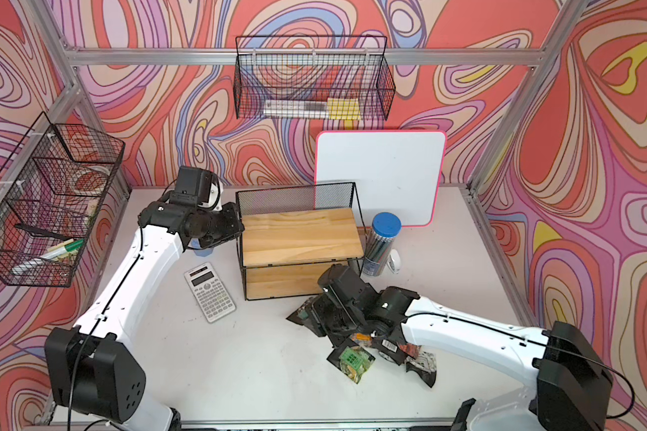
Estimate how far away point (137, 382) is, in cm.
47.0
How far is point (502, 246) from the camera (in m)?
1.125
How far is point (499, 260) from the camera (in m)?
1.076
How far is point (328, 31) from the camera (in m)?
0.894
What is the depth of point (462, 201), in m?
1.200
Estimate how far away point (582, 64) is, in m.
0.816
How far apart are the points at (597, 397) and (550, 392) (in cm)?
8.4
